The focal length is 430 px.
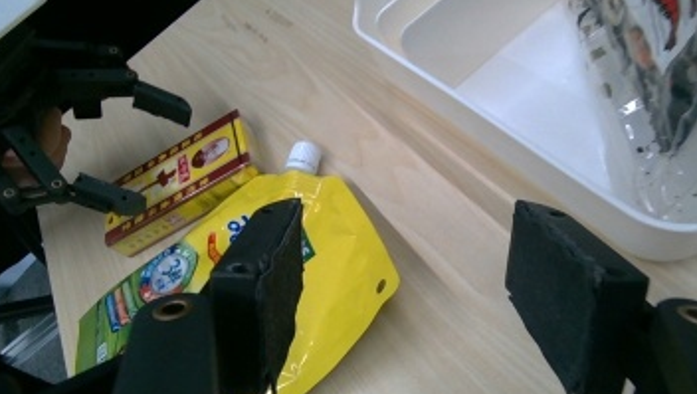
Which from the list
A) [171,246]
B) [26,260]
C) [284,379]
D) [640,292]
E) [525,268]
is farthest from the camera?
[26,260]

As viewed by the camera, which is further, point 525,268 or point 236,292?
point 525,268

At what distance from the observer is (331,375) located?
8.50 inches

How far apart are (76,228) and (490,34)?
0.357m

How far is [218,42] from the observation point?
1.410 ft

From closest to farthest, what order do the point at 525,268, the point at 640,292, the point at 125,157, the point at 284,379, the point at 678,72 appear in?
the point at 640,292, the point at 525,268, the point at 678,72, the point at 284,379, the point at 125,157

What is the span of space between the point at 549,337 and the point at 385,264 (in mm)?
120

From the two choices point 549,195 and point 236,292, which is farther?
point 549,195

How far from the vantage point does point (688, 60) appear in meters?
0.142

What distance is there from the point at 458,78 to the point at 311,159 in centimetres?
10.6

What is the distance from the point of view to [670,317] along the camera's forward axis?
0.062m

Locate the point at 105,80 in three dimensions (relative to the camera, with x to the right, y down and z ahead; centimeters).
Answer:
(-16.4, -7.9, 29.5)

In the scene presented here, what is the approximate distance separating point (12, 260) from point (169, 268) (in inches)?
51.55

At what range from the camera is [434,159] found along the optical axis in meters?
0.255

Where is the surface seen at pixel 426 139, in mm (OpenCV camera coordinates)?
(49, -36, 265)

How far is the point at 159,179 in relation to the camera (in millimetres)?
315

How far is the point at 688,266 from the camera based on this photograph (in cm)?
17.6

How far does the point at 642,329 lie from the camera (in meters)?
0.068

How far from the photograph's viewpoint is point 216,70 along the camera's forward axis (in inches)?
15.95

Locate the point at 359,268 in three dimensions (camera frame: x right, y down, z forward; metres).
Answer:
(0.006, 0.036, 0.217)

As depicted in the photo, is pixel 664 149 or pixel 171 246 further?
pixel 171 246

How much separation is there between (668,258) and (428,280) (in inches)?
4.10

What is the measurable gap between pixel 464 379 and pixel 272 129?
223 mm
